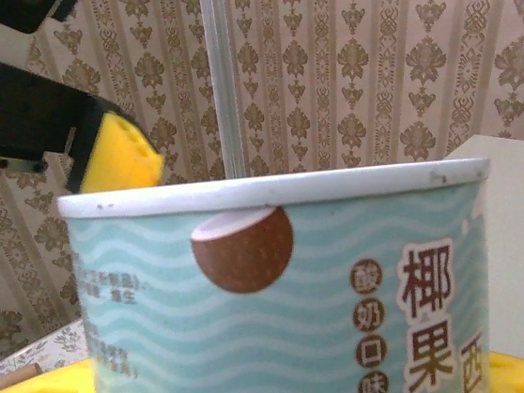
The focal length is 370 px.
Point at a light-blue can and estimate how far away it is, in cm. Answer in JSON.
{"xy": [298, 311], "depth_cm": 4.8}
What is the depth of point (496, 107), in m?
0.565
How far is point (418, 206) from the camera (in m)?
0.052
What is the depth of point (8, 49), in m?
0.197
